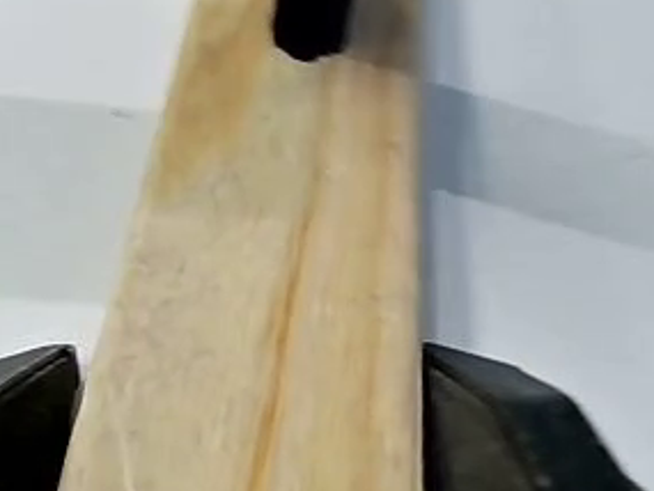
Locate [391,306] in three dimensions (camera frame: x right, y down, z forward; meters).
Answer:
(0.008, 0.008, 0.092)

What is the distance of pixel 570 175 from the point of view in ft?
0.48

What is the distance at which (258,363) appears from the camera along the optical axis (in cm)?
8.6

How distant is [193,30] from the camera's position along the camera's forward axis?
0.381ft

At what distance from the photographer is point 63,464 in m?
0.08

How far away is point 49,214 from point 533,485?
9.0 centimetres

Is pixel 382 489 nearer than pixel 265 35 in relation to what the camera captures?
Yes

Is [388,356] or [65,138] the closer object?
[388,356]

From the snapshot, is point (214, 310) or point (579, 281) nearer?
point (214, 310)

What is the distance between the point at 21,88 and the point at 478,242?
9.1cm

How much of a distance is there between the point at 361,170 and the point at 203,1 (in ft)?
0.14

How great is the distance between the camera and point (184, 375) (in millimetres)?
83

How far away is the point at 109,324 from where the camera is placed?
0.09 m

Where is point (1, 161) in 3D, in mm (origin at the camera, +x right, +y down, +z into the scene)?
(-59, -15, 122)

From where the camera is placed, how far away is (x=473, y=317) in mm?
123

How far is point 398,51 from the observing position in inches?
4.67

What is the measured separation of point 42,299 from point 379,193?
0.186ft

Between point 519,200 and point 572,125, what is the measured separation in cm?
2.6

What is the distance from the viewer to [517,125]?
0.496ft

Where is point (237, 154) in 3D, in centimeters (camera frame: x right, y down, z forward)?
(-1.3, -1.3, 10.5)
